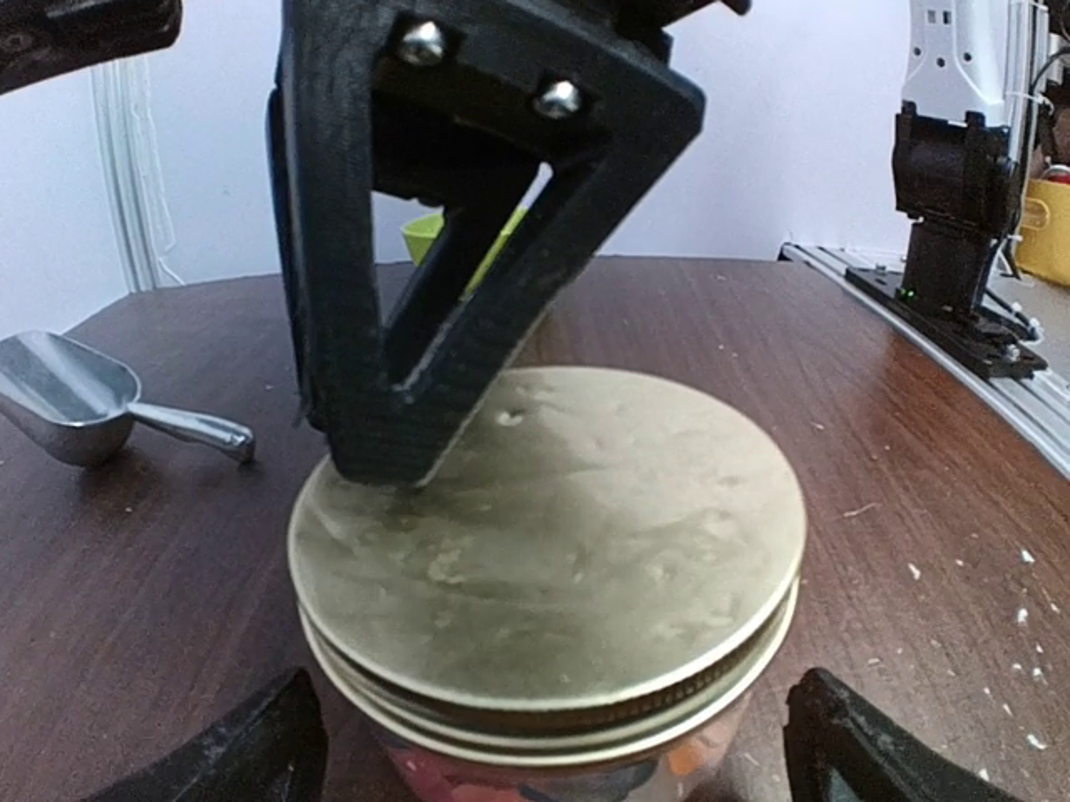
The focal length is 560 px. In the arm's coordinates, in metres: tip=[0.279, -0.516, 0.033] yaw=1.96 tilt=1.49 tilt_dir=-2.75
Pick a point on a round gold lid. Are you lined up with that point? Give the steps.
Round gold lid: pixel (604, 538)
Spot straight below the gripper: (554, 709)
Error right in the image ≈ 0.008 m
Error up in the image ≈ 0.004 m
Image right, in the arm's axes = (cos(yaw), sin(yaw)) = (cos(1.96), sin(1.96)) = (-0.379, 0.925)
Image up, in the arm's axes = (-sin(yaw), cos(yaw)) = (-0.925, -0.379)
Move = error right · image right + error up · image up = 0.008 · (-0.379, 0.925) + 0.004 · (-0.925, -0.379) = (-0.007, 0.006) m
Target = tip + move = (0.279, -0.516) + (-0.007, 0.006) = (0.272, -0.510) m
Length of the move = √((-0.007)² + 0.006²) = 0.009 m
Lined up (within 0.02 m)? 0.009 < 0.02, so yes
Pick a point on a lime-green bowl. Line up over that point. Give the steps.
Lime-green bowl: pixel (413, 233)
Spot straight below the gripper: (554, 709)
Error right in the image ≈ -0.100 m
Error up in the image ≈ 0.341 m
Image right, in the arm's axes = (cos(yaw), sin(yaw)) = (cos(1.96), sin(1.96)) = (-0.379, 0.925)
Image up, in the arm's axes = (-sin(yaw), cos(yaw)) = (-0.925, -0.379)
Move = error right · image right + error up · image up = -0.100 · (-0.379, 0.925) + 0.341 · (-0.925, -0.379) = (-0.278, -0.222) m
Target = tip + move = (0.279, -0.516) + (-0.278, -0.222) = (0.001, -0.738) m
Length of the move = √((-0.278)² + (-0.222)²) = 0.356 m
Lined up before moving (within 0.02 m)? 0.356 ≥ 0.02, so no
